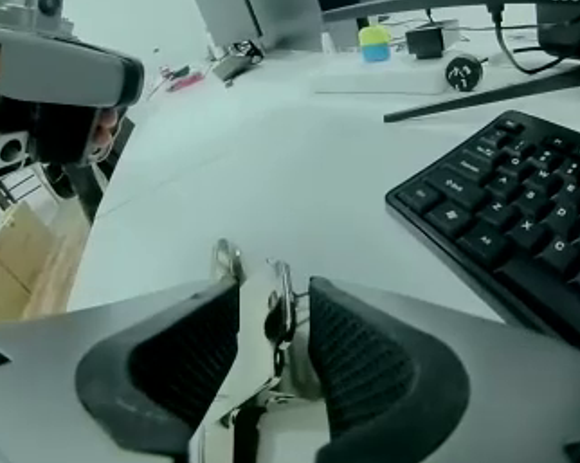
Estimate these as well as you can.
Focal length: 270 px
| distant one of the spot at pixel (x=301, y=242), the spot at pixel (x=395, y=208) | The spot at pixel (x=301, y=242) |
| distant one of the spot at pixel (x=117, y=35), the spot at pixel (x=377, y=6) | The spot at pixel (x=117, y=35) |
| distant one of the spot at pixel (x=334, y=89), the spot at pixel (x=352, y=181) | The spot at pixel (x=334, y=89) |
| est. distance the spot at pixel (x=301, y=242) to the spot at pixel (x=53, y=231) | 296.7 centimeters |
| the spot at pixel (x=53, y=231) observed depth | 213.4 centimeters |
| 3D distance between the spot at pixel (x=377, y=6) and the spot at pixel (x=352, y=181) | 20.9 centimeters |
